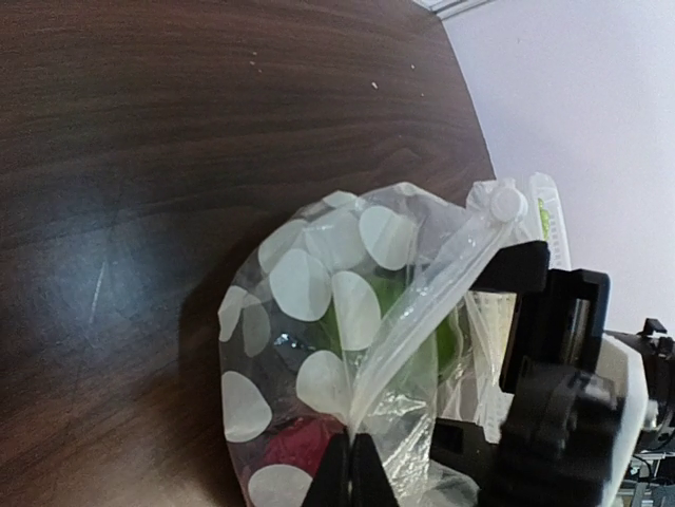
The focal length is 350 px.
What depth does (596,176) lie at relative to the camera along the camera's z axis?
49.6 cm

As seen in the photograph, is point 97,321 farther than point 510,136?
No

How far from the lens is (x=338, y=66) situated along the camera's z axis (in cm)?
25.8

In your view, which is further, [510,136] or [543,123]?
[510,136]

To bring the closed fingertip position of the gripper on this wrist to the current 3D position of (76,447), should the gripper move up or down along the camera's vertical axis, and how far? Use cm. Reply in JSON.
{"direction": "down", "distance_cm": 2.0}

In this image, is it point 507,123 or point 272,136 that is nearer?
point 272,136

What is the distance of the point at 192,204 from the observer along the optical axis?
0.516 ft

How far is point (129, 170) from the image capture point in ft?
0.436

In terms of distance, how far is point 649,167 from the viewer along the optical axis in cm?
43.5

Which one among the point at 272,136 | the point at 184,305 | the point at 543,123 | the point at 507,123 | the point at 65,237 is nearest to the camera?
the point at 65,237

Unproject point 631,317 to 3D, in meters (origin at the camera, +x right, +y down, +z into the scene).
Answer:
(0.541, 0.101, 0.520)

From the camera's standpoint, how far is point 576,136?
1.625ft

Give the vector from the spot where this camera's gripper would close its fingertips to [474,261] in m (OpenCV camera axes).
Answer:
(0.046, -0.054, 0.032)

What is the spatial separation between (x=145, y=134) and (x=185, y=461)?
0.152 meters

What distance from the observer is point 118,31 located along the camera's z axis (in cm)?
12.5

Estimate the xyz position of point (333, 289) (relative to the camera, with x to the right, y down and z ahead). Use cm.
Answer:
(-0.5, 0.9, 13.1)

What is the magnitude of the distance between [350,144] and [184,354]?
18.8 cm

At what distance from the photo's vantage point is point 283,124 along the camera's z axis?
20.7 cm

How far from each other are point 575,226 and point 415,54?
0.409m

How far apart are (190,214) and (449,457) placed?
0.161 m

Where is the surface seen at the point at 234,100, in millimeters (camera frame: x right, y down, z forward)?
(-63, -92, 180)

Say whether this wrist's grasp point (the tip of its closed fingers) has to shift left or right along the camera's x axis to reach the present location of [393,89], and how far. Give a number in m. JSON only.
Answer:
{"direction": "right", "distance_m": 0.046}

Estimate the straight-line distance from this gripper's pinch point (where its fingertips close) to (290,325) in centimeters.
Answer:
5.2

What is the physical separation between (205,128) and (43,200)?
0.089 meters

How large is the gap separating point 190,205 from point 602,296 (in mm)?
183

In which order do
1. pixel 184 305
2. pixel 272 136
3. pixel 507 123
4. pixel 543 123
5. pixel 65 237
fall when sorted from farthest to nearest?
pixel 507 123 > pixel 543 123 > pixel 272 136 > pixel 184 305 > pixel 65 237

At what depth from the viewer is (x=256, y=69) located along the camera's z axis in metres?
0.194
